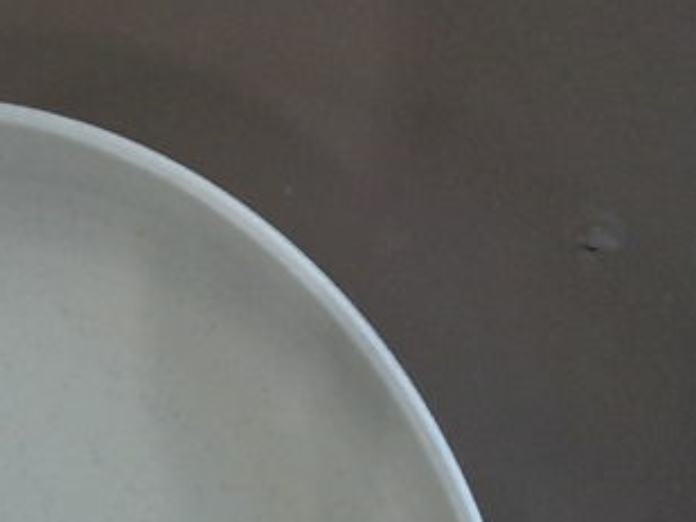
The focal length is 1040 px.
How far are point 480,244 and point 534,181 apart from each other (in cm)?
1.4

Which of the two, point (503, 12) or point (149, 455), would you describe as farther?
point (149, 455)

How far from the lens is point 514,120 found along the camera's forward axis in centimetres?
17.1

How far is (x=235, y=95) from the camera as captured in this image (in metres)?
0.185

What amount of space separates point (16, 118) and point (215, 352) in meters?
0.053

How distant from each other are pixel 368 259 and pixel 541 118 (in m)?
0.038

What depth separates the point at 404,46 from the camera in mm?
176

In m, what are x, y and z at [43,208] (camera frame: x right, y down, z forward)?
(-0.055, -0.010, 0.190)

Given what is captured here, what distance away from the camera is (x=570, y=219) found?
0.556ft

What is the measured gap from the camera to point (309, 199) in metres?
0.182

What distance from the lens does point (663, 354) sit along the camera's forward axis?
0.166 metres

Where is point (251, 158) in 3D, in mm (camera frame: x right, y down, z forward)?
(-17, -18, 185)

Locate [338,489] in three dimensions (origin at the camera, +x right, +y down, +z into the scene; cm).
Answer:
(-0.1, 3.9, 18.1)

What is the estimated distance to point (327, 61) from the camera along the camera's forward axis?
180mm

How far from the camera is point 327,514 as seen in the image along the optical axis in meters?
0.182

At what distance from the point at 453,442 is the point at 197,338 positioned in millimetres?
49

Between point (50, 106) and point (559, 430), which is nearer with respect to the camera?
point (559, 430)

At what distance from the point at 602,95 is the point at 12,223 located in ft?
0.353

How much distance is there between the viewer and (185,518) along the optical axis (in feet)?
0.628

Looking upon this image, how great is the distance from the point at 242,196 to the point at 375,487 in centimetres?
5.5

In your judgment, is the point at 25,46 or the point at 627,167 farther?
the point at 25,46
